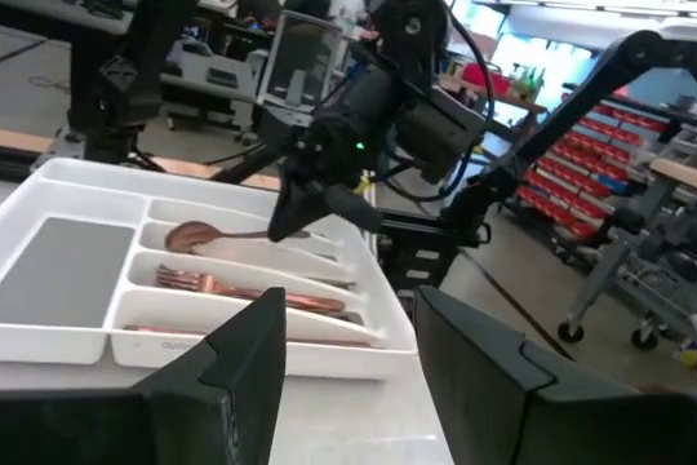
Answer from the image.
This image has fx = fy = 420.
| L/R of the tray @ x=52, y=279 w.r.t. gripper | Left. |
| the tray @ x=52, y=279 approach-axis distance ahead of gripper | 257 mm. |
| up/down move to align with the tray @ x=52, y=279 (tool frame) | Down by 116 mm. |
